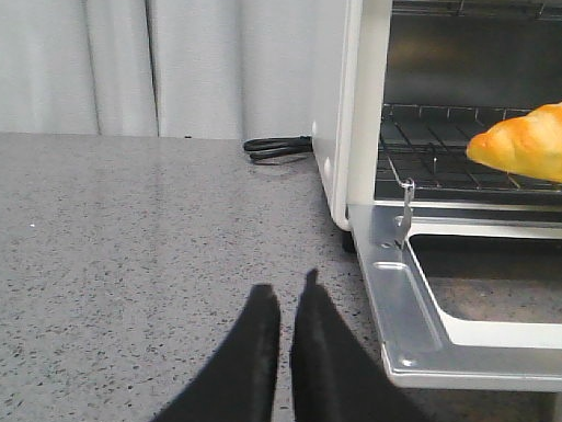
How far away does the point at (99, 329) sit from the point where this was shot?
30.3 cm
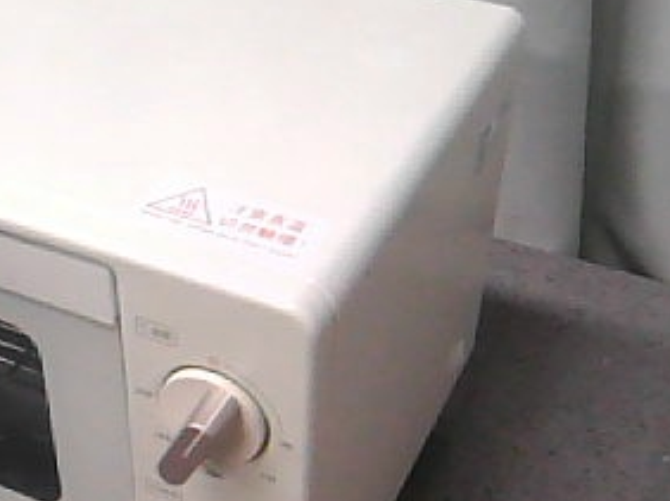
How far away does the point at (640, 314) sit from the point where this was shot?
64.0 cm
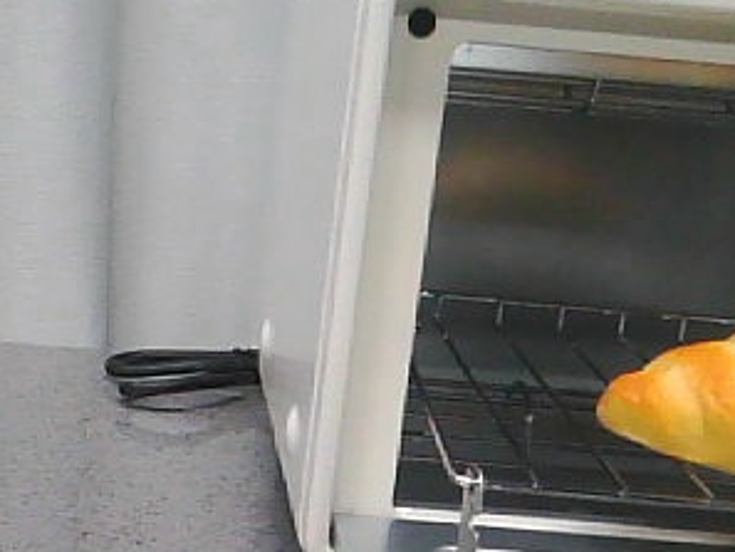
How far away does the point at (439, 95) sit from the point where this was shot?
34.1 cm
